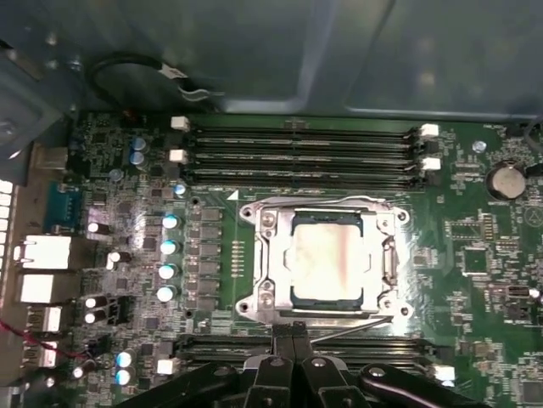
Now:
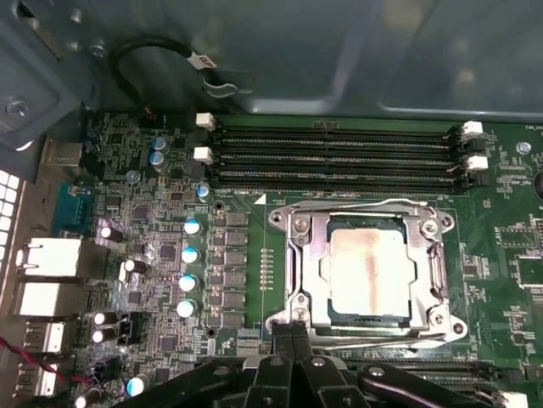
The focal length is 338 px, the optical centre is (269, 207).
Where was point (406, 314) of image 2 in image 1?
[359, 299]
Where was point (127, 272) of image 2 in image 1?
[114, 262]
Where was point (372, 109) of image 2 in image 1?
[339, 109]
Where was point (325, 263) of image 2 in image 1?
[289, 255]
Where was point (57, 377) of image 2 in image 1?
[57, 352]
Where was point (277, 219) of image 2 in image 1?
[247, 214]
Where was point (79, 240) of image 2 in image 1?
[69, 237]
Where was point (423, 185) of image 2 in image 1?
[383, 183]
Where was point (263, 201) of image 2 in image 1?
[235, 197]
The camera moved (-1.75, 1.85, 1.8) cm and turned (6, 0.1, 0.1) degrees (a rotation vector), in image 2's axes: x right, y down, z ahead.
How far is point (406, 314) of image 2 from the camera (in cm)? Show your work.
In image 1: (359, 299)
Lens distortion: small
With the camera's turn undone = (359, 299) rotated by (-6, -0.1, -0.1) degrees = (362, 338)
Parallax in x = 362 - 406 = -44 px
Pixels from centre = 362 - 269 = 93 px
Depth = (focal length · move right - pixels from centre · move ahead) / parallax = (338 · (-1.75) - 93 · 1.8) / (-44) = (-591.5 - 167.4) / (-44) = -758.9 / (-44) = 17.2 cm
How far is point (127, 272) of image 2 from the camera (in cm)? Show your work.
In image 1: (114, 262)
Lens distortion: small
With the camera's turn undone = (114, 262) rotated by (-6, -0.1, -0.1) degrees = (110, 299)
Parallax in y = 299 - 272 = 27 px
Pixels from centre = 299 - 207 = 92 px
Depth = (focal length · move down - pixels from centre · move ahead) / parallax = (338 · 1.85 - 92 · 1.8) / 27 = (625.3 - 165.6) / 27 = 459.7 / 27 = 17.0 cm
